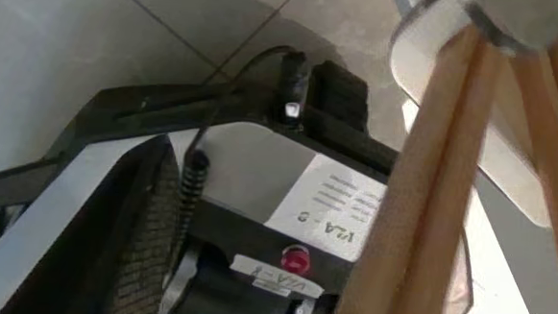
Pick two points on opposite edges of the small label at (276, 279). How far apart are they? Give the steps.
True size ≈ 10.0 cm
Edge pixels: (231, 264), (319, 295)
Size in the image = √((319 - 231)² + (295 - 264)²) = 93 px
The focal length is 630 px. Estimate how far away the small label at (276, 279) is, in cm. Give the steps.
Depth = focal length × true size / size in the image = 630 × 10.0 / 93 = 67.7 cm
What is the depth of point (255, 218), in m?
0.597
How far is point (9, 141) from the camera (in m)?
0.812
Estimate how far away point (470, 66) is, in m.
0.137
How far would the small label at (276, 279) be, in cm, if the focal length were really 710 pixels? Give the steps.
Depth = focal length × true size / size in the image = 710 × 10.0 / 93 = 76.3 cm
